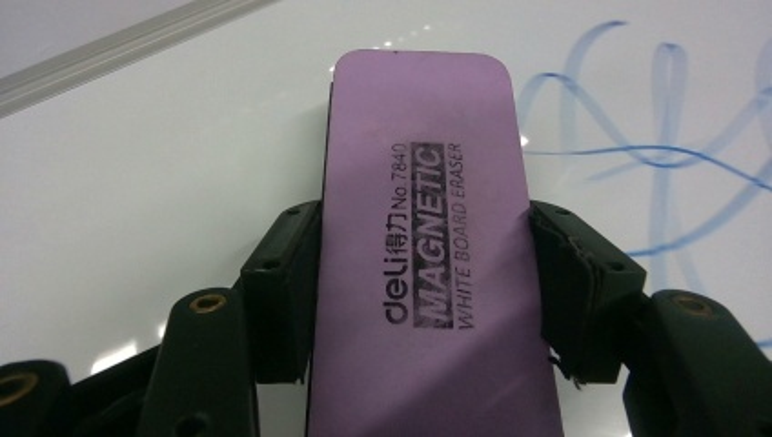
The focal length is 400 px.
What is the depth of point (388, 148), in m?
0.09
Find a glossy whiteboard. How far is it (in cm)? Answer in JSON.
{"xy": [157, 164], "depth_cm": 13.7}
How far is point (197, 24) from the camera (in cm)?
16.2
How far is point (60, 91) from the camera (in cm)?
15.0
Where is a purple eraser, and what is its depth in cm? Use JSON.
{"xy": [432, 368], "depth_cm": 7.5}
